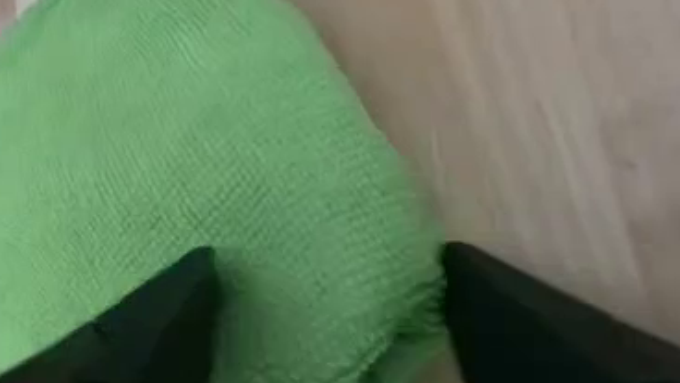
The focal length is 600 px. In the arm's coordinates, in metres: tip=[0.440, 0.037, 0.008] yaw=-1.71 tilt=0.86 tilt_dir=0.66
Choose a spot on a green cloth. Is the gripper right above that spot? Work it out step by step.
Green cloth: pixel (150, 132)
Going straight down, the gripper lands at: (327, 269)
Error right in the picture ≈ -0.038 m
Error up in the picture ≈ 0.030 m
Picture right, in the arm's axes = (cos(yaw), sin(yaw)) = (cos(-1.71), sin(-1.71)) = (-0.139, -0.990)
Picture up, in the arm's axes = (-sin(yaw), cos(yaw)) = (0.990, -0.139)
Move = error right * picture right + error up * picture up = -0.038 * (-0.139, -0.990) + 0.030 * (0.990, -0.139) = (0.035, 0.033) m
Goal = tip + move = (0.440, 0.037) + (0.035, 0.033) = (0.475, 0.070) m
Length of the move = sqrt(0.035^2 + 0.033^2) = 0.048 m
Lined up (within 0.02 m)? 0.048 >= 0.02, so no
